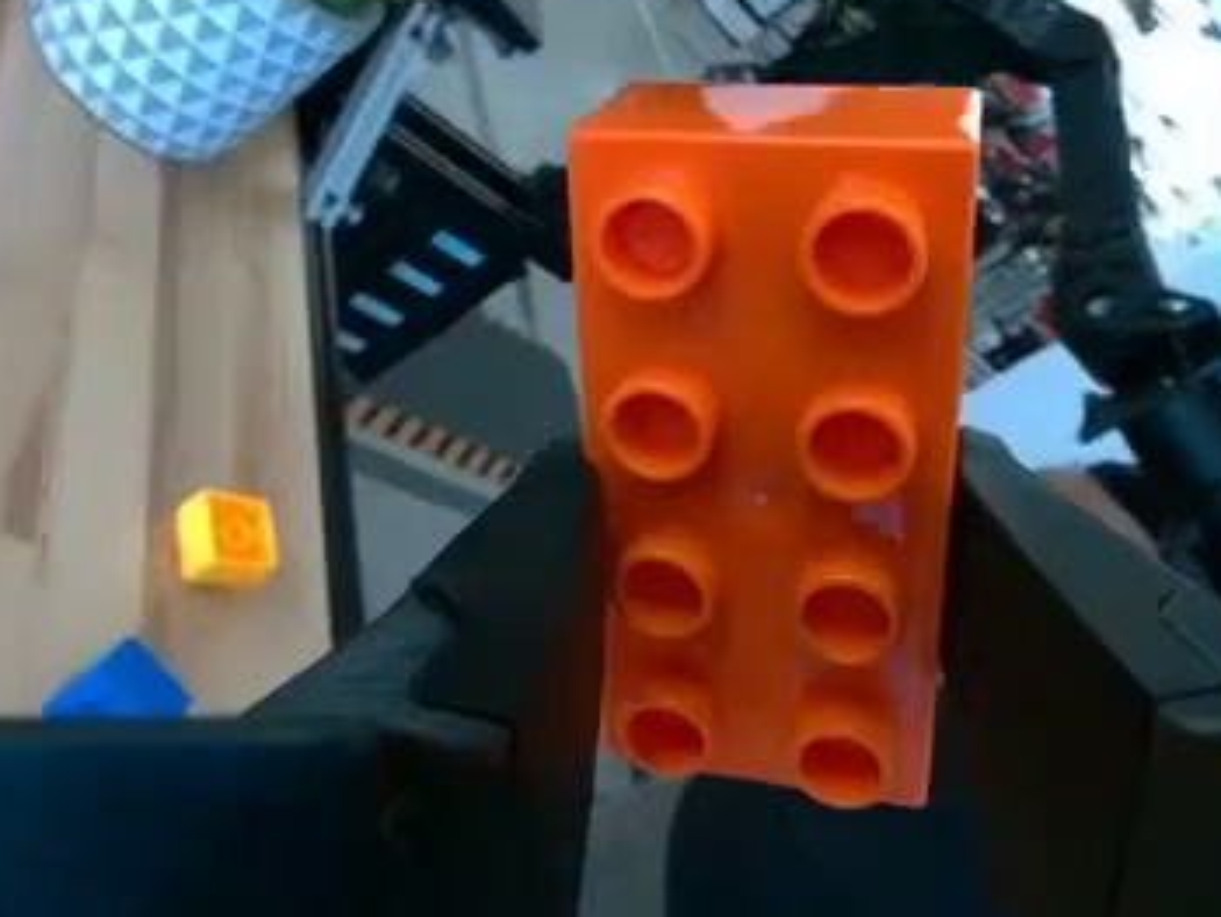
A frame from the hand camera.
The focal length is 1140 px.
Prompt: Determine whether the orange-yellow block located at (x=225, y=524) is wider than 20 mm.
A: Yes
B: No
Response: A

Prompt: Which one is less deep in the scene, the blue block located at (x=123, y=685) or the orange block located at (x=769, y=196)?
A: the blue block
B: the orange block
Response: B

